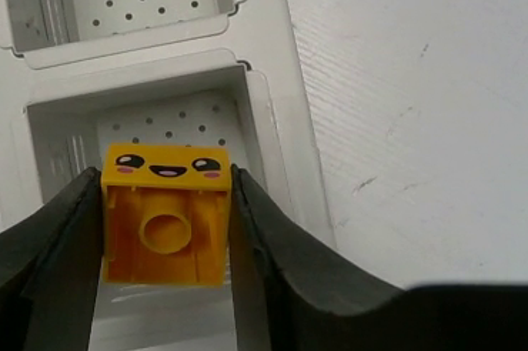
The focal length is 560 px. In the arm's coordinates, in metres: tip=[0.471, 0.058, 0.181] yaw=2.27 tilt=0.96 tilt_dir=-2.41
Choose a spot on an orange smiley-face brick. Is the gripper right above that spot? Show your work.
Orange smiley-face brick: at (163, 226)
Where the gripper would land: (168, 181)
Offset right in the image: about 0.001 m
Offset up in the image: about -0.010 m
Image right, in the arm's axes = (cos(yaw), sin(yaw)) = (cos(2.27), sin(2.27)) = (-0.644, 0.765)
Image up, in the arm's axes = (-sin(yaw), cos(yaw)) = (-0.765, -0.644)
Move = offset right * image right + offset up * image up = 0.001 * (-0.644, 0.765) + (-0.010) * (-0.765, -0.644) = (0.007, 0.007) m
Target = tip + move = (0.471, 0.058) + (0.007, 0.007) = (0.478, 0.065) m
Length of the move = sqrt(0.007^2 + 0.007^2) = 0.010 m
Lined up (within 0.02 m)? 0.010 < 0.02, so yes
